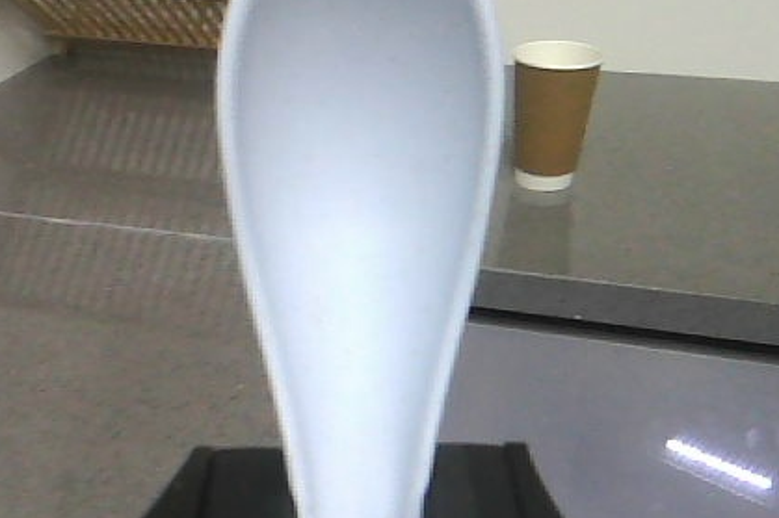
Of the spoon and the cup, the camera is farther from the cup.
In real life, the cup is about 14.7 cm long.
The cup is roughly 7.0 cm across.
